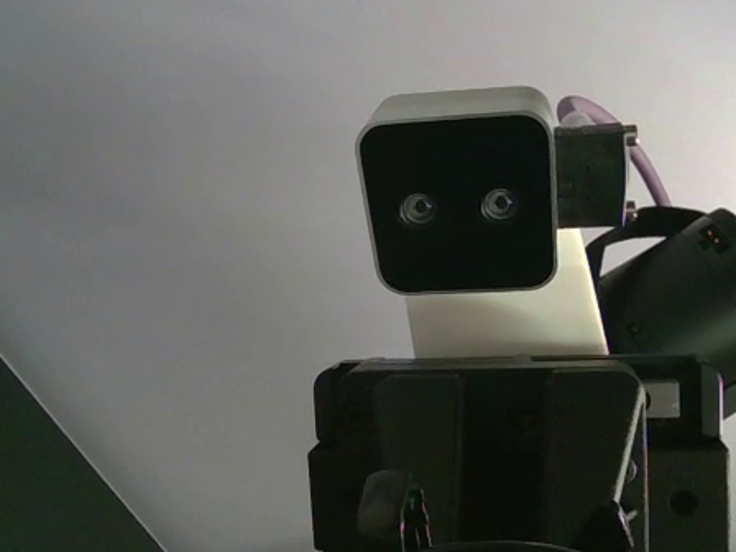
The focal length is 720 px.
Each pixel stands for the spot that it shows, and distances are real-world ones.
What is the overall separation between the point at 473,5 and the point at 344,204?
0.221 m

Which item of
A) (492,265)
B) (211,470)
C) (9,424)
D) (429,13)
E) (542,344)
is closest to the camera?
(492,265)

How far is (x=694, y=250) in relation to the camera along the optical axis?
229mm

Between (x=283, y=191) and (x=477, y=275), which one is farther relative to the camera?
(x=283, y=191)

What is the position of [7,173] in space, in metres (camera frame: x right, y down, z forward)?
(-0.361, -0.103, 0.782)

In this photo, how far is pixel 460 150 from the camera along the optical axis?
0.494 ft

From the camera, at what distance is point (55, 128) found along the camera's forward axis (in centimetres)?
76.2

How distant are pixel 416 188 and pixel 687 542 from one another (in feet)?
0.349

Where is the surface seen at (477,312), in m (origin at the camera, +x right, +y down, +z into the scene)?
(0.029, 0.010, 0.185)

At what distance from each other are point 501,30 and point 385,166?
55.1 centimetres

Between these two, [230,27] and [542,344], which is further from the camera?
[230,27]

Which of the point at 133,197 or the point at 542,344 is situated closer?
the point at 542,344

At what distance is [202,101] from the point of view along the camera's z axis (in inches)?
28.50

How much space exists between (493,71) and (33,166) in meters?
0.472

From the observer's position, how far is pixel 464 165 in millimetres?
152

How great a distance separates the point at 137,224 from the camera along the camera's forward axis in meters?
0.760

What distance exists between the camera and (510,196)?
15.3 centimetres

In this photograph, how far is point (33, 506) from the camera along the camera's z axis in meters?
0.677

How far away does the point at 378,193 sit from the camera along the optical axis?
159 millimetres

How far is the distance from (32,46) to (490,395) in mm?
736

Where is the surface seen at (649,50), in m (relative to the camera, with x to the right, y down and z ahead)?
(0.258, -0.207, 0.631)

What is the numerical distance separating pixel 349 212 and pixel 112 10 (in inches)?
11.64

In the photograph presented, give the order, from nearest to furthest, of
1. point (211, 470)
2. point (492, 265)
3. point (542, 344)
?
point (492, 265), point (542, 344), point (211, 470)
